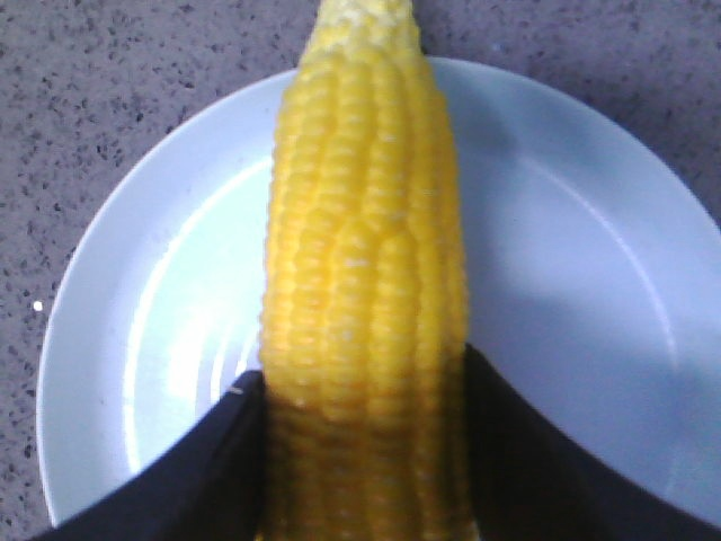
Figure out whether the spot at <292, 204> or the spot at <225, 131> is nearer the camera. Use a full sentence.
Between the spot at <225, 131> and the spot at <292, 204>, the one closer to the camera is the spot at <292, 204>.

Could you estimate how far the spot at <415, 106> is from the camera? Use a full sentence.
The distance from the camera to the spot at <415, 106> is 4.5 inches.

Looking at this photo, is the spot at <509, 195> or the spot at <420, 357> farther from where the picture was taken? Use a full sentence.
As for the spot at <509, 195> and the spot at <420, 357>, the farther away is the spot at <509, 195>.

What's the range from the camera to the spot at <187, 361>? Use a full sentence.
The image puts the spot at <187, 361> at a depth of 6.4 inches.

